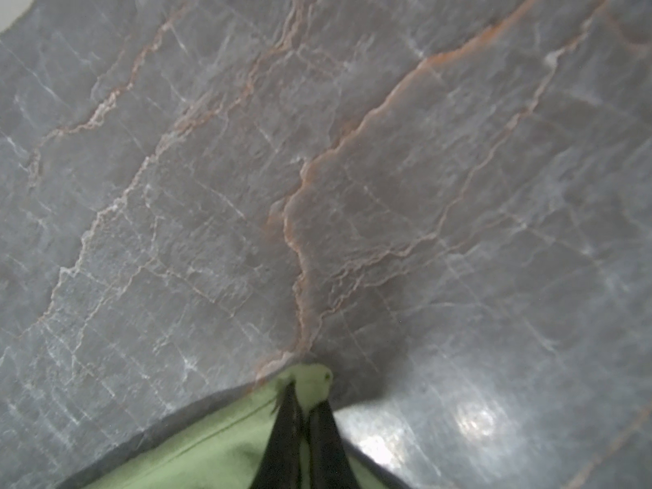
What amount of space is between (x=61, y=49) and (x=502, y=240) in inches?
6.09

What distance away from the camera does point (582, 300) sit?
8.0 cm

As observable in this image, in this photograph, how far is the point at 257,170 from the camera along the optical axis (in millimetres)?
87

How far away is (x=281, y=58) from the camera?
3.21 inches

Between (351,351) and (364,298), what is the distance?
0.018 meters

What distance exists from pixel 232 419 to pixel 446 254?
3.66 inches

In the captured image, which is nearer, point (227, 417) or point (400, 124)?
point (400, 124)

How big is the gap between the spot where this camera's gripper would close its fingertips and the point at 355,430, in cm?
1.7

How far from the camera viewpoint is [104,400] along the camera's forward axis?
0.110 m

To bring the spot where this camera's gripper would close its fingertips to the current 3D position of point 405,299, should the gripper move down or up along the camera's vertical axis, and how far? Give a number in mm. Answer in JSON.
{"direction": "up", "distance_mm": 35}

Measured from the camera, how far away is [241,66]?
0.273ft

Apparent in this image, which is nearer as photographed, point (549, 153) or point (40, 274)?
point (549, 153)

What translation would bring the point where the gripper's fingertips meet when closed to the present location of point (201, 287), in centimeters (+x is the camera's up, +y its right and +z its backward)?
(3.6, -4.0, -0.1)

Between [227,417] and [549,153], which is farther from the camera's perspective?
[227,417]

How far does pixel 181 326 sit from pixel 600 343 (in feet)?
0.432

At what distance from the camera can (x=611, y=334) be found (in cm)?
8.0

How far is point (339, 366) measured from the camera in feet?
0.303

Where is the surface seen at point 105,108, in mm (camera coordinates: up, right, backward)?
(44, -77, -91)

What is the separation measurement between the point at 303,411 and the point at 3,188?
141mm

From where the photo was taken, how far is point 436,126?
7.9 centimetres

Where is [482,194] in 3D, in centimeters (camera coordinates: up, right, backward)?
(1.3, 4.4, -7.9)

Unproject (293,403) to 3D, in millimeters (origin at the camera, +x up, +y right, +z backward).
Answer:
(-45, -10, -83)

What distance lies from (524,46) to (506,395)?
0.091 metres

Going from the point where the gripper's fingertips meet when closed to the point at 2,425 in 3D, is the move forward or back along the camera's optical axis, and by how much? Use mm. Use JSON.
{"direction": "forward", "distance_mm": 26}

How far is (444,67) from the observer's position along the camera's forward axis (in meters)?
0.076
